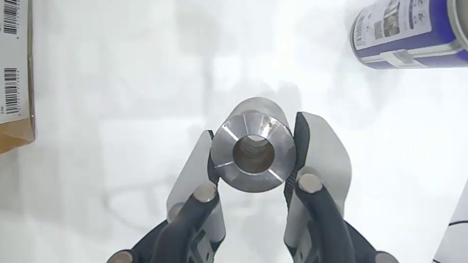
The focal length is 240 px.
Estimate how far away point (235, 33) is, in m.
0.165
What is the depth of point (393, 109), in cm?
17.4
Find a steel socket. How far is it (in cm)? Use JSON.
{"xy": [253, 158], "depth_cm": 10.8}
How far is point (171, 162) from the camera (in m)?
0.188
